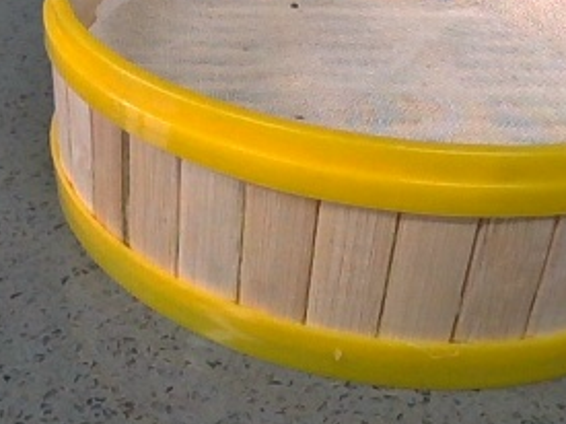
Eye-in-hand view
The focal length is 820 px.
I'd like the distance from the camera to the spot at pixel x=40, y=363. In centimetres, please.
20.5
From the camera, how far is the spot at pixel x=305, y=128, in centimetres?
18.0
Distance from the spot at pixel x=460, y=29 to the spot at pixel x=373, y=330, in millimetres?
176
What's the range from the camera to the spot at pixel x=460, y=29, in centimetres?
33.5
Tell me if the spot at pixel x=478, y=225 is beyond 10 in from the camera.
no
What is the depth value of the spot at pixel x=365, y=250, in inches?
7.4
